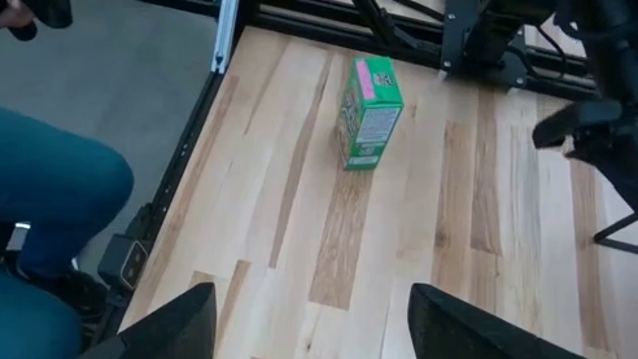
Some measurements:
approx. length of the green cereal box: 0.133 m
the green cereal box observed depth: 0.442 m
